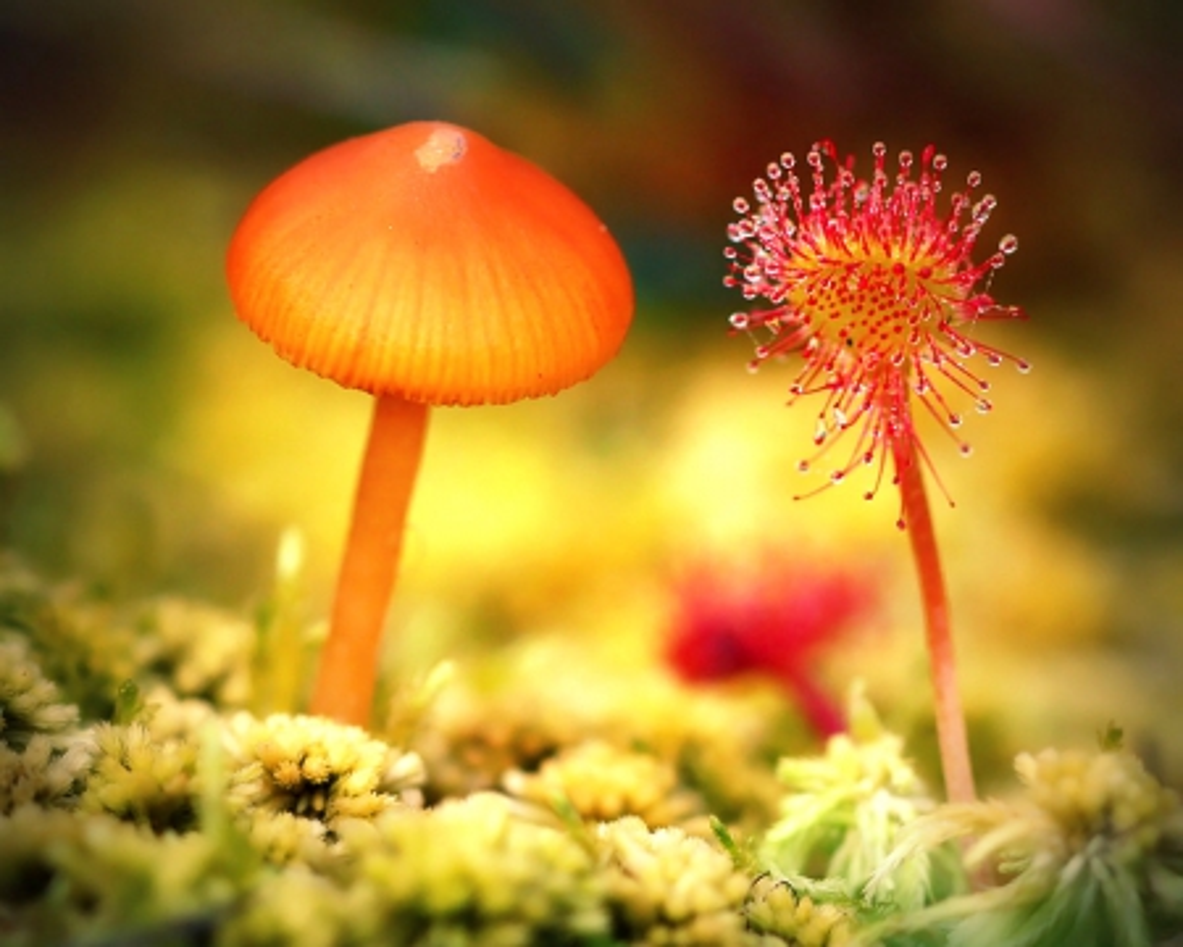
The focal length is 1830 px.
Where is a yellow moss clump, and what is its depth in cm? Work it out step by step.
Position in the image: (316, 769)
Edges: (230, 758), (421, 782)
Size in the image = √((421 − 230)² + (782 − 758)²) = 193 px
Actual size ≈ 1.1 cm
Depth = focal length × actual size ÷ size in the image = 1830 × 1.1 ÷ 193 = 10.4 cm
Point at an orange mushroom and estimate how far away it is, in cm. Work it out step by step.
Position in the image: (421, 322)
Edges: (327, 711), (463, 132)
Size in the image = √((463 − 327)² + (711 − 132)²) = 595 px
Actual size ≈ 3.4 cm
Depth = focal length × actual size ÷ size in the image = 1830 × 3.4 ÷ 595 = 10.5 cm
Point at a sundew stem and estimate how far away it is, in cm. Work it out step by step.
Position in the image: (937, 627)
Edges: (908, 443), (963, 801)
Size in the image = √((963 − 908)² + (801 − 443)²) = 362 px
Actual size ≈ 2.1 cm
Depth = focal length × actual size ÷ size in the image = 1830 × 2.1 ÷ 362 = 10.6 cm
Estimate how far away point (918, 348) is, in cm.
10.5
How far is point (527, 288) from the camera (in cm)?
10.3
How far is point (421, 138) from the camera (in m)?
0.11
